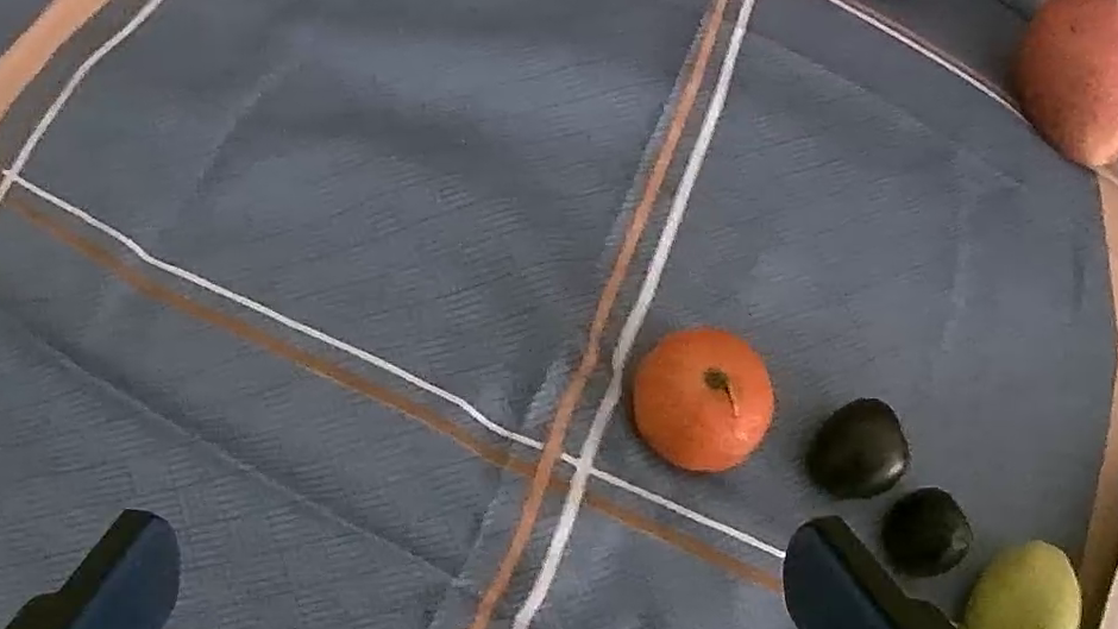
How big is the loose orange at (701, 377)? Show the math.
Real size ≈ 3.6 cm
Edge pixels: (701, 326), (701, 473)
Size in the image = 473 − 326 = 147 px
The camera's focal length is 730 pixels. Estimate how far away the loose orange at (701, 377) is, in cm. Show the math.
Distance from the camera = focal length × real size / size in the image = 730 × 3.6 / 147 = 17.9 cm
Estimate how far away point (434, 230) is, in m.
0.20
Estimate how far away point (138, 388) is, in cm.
17.9
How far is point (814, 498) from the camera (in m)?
0.18
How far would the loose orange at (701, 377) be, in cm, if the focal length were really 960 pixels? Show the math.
Distance from the camera = focal length × real size / size in the image = 960 × 3.6 / 147 = 23.5 cm
